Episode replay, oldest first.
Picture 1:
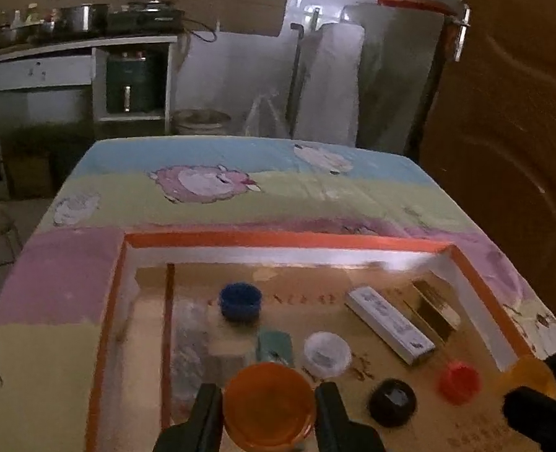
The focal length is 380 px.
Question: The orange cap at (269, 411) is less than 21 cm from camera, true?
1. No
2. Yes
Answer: 2

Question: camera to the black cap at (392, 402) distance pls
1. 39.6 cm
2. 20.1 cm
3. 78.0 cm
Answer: 2

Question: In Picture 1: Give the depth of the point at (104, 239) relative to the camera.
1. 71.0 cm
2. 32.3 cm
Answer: 2

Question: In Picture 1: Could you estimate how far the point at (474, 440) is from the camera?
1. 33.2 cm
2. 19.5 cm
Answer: 2

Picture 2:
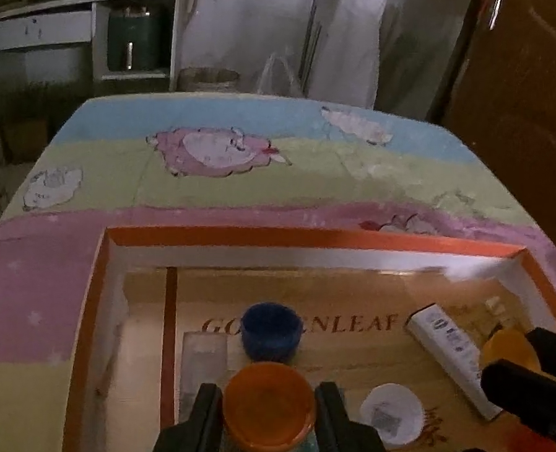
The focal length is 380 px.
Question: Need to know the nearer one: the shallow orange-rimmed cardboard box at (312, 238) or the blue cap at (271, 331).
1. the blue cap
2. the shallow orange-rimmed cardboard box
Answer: 1

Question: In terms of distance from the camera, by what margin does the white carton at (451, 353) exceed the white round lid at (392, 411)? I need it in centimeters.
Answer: 3.0 cm.

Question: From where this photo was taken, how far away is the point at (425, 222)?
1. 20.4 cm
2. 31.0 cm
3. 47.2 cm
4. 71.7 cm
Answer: 2

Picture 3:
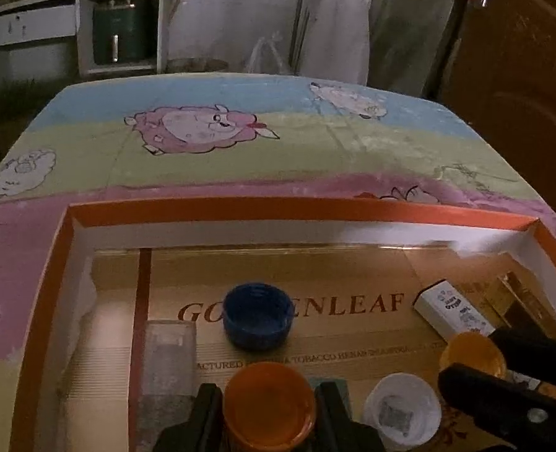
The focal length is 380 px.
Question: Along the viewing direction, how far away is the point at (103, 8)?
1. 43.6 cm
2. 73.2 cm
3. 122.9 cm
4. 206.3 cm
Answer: 3

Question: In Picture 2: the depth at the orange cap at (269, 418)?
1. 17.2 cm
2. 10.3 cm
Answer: 2

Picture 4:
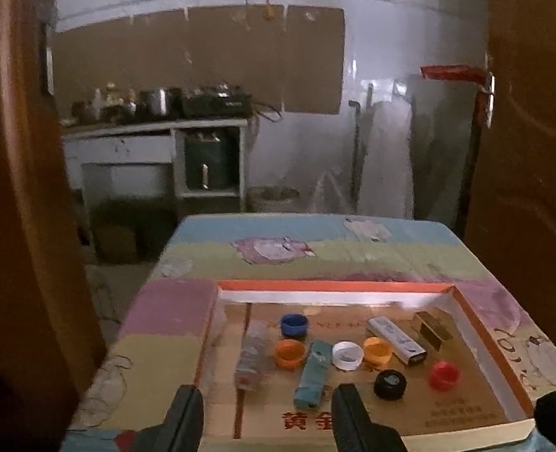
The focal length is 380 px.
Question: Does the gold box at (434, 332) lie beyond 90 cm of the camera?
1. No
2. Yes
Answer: 1

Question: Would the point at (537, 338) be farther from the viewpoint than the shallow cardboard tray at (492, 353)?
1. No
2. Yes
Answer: 2

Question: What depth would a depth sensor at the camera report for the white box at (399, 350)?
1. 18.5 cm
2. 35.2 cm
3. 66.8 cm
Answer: 2

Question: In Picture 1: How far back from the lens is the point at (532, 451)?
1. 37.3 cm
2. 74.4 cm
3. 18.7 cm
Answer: 3

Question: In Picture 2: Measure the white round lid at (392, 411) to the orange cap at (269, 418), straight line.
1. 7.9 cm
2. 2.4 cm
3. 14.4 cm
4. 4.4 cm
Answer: 1

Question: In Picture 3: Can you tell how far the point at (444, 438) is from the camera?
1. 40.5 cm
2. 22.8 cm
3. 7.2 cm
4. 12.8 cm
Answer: 4

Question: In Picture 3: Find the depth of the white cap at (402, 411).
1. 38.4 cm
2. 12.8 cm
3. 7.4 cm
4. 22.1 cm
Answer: 2

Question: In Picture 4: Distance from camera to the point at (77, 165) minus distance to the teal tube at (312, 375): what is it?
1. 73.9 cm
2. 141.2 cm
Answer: 2

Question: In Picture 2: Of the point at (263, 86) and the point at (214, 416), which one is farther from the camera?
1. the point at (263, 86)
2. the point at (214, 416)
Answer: 1

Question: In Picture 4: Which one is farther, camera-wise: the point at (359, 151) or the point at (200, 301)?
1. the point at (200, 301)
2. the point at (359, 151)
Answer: 2

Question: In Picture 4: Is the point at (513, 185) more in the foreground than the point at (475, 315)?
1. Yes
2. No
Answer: 2

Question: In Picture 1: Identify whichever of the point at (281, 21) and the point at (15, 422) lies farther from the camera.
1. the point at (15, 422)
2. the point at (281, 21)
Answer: 2

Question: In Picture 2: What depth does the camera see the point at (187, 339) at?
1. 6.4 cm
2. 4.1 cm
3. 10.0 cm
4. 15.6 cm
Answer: 4

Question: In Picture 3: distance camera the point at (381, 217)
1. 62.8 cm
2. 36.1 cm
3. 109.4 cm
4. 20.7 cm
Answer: 4

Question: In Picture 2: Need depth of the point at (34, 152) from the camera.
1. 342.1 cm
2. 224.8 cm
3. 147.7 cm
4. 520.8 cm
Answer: 3

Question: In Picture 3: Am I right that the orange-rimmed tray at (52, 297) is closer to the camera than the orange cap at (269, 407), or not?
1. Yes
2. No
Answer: 2

